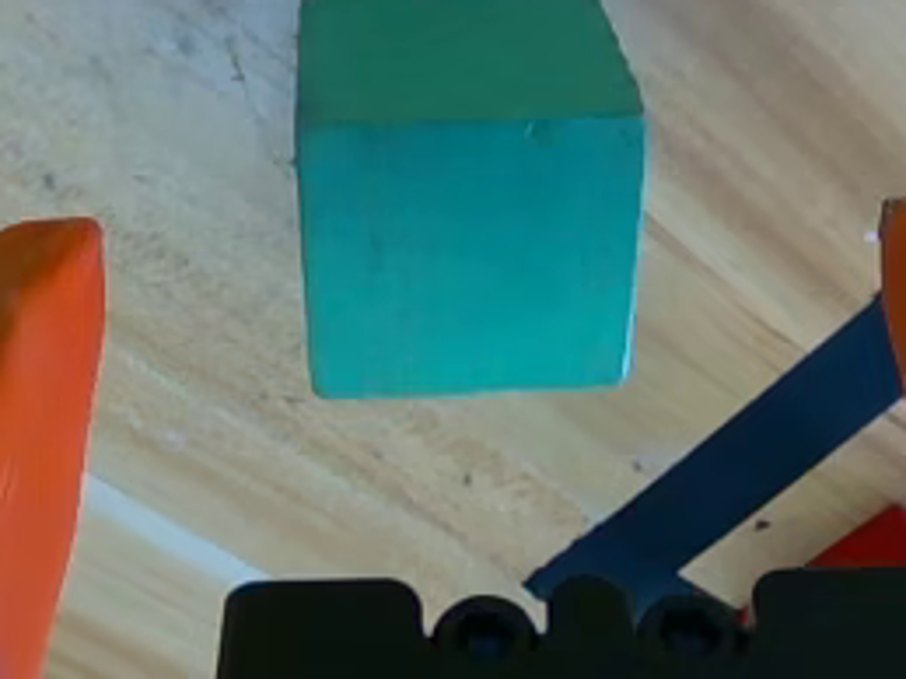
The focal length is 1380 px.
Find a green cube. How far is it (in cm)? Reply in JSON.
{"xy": [470, 120], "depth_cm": 15.7}
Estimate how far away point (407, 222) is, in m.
0.162
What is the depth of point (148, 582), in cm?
24.7
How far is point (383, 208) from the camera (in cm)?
16.1
